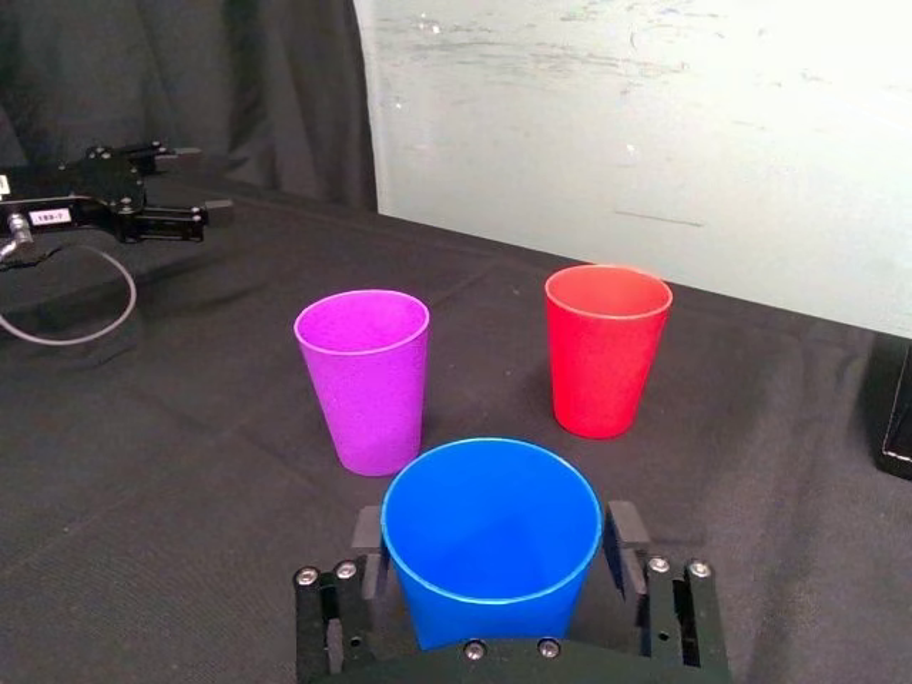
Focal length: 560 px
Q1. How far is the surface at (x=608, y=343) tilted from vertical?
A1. 7 degrees

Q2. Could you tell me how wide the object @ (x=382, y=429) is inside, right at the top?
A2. 0.060 meters

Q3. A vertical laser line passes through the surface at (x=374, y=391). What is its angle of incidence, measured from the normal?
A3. 81 degrees

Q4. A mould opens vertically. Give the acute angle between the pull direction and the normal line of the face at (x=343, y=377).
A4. 82 degrees

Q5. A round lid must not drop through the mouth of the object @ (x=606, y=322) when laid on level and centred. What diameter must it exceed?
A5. 0.061 meters

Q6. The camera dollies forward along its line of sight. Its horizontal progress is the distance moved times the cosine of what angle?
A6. 31 degrees

